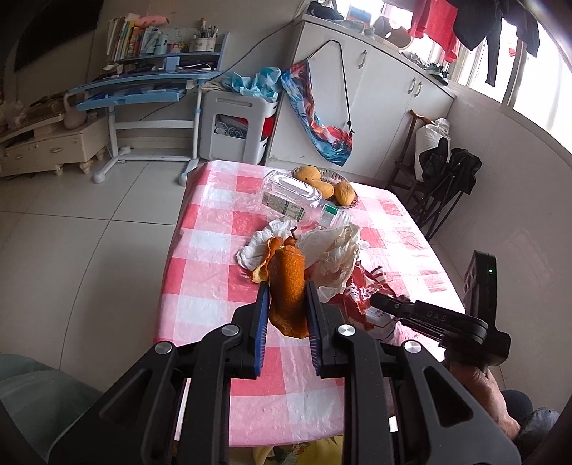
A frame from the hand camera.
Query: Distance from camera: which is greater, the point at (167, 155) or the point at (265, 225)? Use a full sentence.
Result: Comparing the point at (167, 155) with the point at (265, 225), the object at greater depth is the point at (167, 155).
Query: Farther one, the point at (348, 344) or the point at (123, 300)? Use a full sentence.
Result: Comparing the point at (123, 300) and the point at (348, 344), the more distant object is the point at (123, 300).
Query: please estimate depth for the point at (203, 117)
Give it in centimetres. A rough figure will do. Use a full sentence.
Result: Measured from the camera, the point at (203, 117) is 103 cm away.
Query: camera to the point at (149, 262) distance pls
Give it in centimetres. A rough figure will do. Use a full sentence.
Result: The point at (149, 262) has a depth from the camera of 70 cm.
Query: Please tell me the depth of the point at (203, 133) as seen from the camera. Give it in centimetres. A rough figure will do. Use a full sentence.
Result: The camera's distance to the point at (203, 133) comes out to 110 cm.
